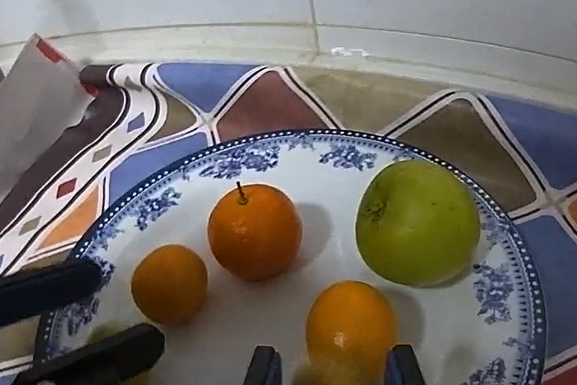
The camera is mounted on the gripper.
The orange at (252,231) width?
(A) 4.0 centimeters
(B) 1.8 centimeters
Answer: A
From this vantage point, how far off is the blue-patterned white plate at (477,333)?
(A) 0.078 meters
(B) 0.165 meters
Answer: B
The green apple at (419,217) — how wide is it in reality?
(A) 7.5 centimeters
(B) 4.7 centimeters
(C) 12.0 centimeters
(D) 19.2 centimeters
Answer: B
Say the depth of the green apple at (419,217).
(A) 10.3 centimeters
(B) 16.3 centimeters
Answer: B
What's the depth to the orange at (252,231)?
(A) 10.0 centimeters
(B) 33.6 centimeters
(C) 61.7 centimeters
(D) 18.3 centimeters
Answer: D
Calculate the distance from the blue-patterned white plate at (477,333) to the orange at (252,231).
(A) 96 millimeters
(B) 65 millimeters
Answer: A
